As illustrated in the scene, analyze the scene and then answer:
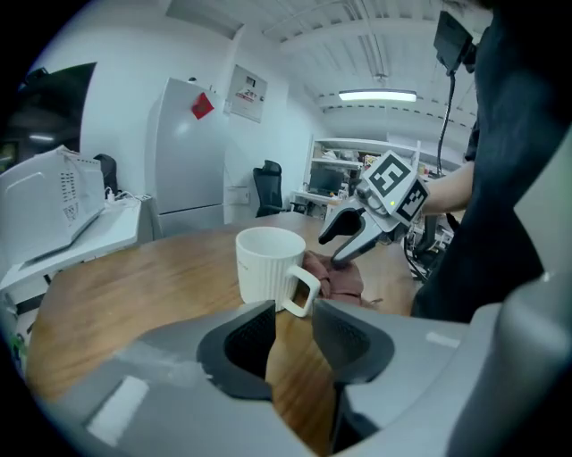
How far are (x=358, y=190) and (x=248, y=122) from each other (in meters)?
1.619

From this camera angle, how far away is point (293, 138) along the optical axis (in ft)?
6.418

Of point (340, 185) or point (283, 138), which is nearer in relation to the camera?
point (283, 138)

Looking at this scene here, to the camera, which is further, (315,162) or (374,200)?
(315,162)

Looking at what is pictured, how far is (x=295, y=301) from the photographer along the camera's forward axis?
0.198m

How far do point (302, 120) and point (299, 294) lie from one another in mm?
2728

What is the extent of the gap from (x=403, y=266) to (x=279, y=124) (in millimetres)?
2090

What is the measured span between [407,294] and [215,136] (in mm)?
1260

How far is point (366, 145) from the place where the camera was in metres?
2.070

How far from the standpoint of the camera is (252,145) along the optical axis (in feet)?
4.529

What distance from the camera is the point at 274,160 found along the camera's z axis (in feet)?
5.820

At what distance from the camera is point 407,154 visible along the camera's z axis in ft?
5.605

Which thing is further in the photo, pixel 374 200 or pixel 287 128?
pixel 287 128

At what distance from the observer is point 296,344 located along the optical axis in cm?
13.0

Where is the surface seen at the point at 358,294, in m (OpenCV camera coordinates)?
(0.113, 0.105, 0.195)

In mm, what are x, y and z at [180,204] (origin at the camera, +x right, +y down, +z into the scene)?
(-706, -172, 737)

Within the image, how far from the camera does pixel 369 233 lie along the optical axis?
19.2 cm

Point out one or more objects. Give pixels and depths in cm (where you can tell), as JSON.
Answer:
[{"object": "printer", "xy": [54, 201]}, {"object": "white cabinet", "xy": [187, 155], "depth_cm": 67.3}, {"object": "mug", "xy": [269, 266], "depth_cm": 15.0}]
